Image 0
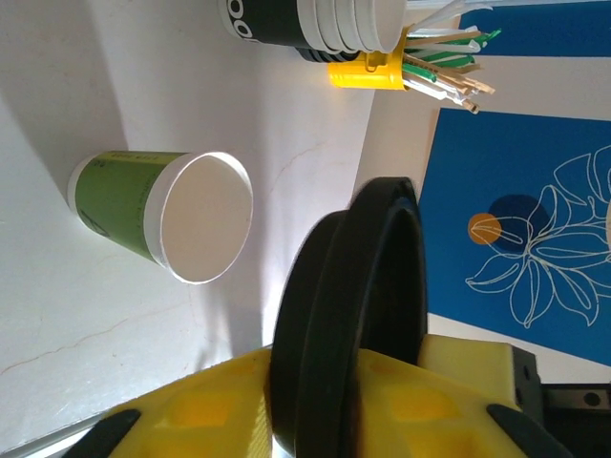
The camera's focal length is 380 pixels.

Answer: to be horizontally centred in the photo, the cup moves right.
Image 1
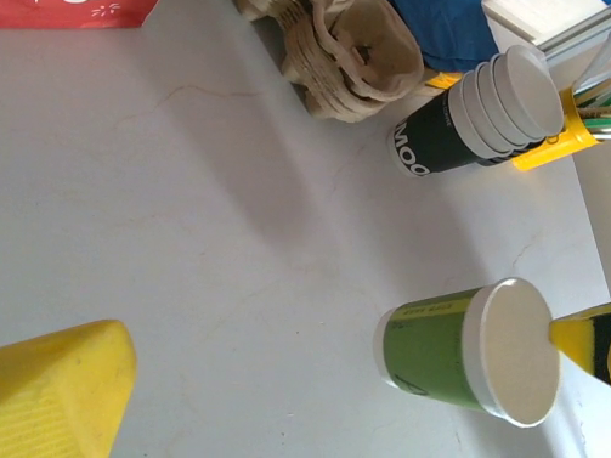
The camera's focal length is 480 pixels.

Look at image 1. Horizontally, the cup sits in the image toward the right.
